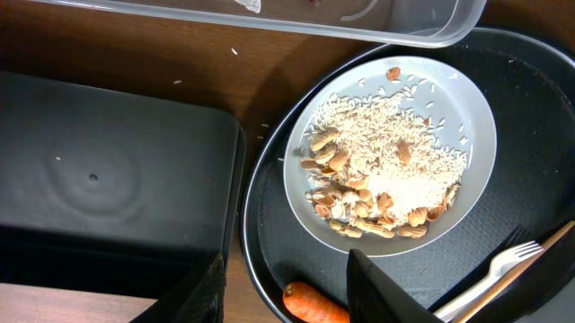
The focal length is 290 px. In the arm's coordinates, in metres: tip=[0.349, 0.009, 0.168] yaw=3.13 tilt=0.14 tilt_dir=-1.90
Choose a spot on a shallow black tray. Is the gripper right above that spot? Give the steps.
Shallow black tray: at (522, 72)
Where the gripper would land: (279, 141)
Offset right in the image ≈ 0.210 m
Offset up in the image ≈ 0.057 m
Image right, in the arm's axes = (cos(yaw), sin(yaw)) = (cos(3.13), sin(3.13)) = (-1.000, 0.012)
Image up, in the arm's axes = (-sin(yaw), cos(yaw)) = (-0.012, -1.000)
Move = offset right * image right + offset up * image up = 0.210 * (-1.000, 0.012) + 0.057 * (-0.012, -1.000) = (-0.211, -0.054) m
New position = tip + move = (0.349, 0.009) + (-0.211, -0.054) = (0.138, -0.045) m
Length of the move = sqrt((-0.211)^2 + (-0.054)^2) = 0.218 m
Lined up (within 0.02 m)? 0.218 >= 0.02, so no
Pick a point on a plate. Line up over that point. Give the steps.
Plate: at (446, 89)
Where the gripper would land: (279, 141)
Offset right in the image ≈ 0.140 m
Offset up in the image ≈ 0.043 m
Image right, in the arm's axes = (cos(yaw), sin(yaw)) = (cos(3.13), sin(3.13)) = (-1.000, 0.012)
Image up, in the arm's axes = (-sin(yaw), cos(yaw)) = (-0.012, -1.000)
Move = offset right * image right + offset up * image up = 0.140 * (-1.000, 0.012) + 0.043 * (-0.012, -1.000) = (-0.141, -0.041) m
New position = tip + move = (0.349, 0.009) + (-0.141, -0.041) = (0.208, -0.032) m
Length of the move = sqrt((-0.141)^2 + (-0.041)^2) = 0.147 m
Lined up already (within 0.02 m)? 0.147 >= 0.02, so no
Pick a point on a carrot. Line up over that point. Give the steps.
Carrot: at (306, 303)
Where the gripper would land: (279, 141)
Offset right in the image ≈ 0.027 m
Offset up in the image ≈ -0.170 m
Image right, in the arm's axes = (cos(yaw), sin(yaw)) = (cos(3.13), sin(3.13)) = (-1.000, 0.012)
Image up, in the arm's axes = (-sin(yaw), cos(yaw)) = (-0.012, -1.000)
Move = offset right * image right + offset up * image up = 0.027 * (-1.000, 0.012) + (-0.170) * (-0.012, -1.000) = (-0.025, 0.170) m
New position = tip + move = (0.349, 0.009) + (-0.025, 0.170) = (0.324, 0.179) m
Length of the move = sqrt((-0.025)^2 + 0.170^2) = 0.172 m
Lined up already (within 0.02 m)? 0.172 >= 0.02, so no
